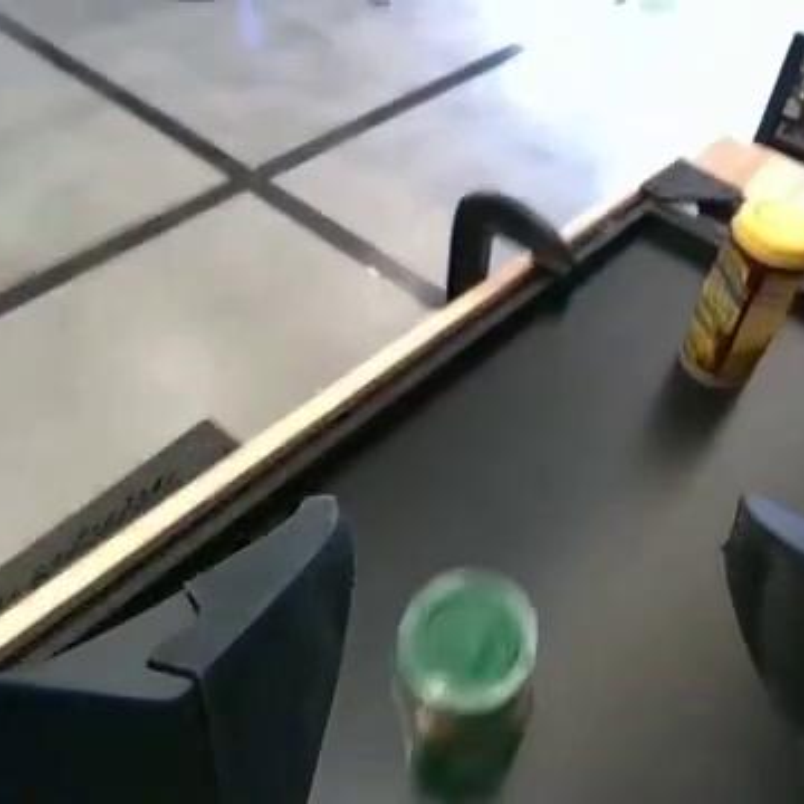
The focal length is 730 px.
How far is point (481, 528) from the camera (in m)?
0.386
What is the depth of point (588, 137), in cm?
238.5
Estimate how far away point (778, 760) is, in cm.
31.9
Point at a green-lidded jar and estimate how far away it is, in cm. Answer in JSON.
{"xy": [467, 639], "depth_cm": 23.1}
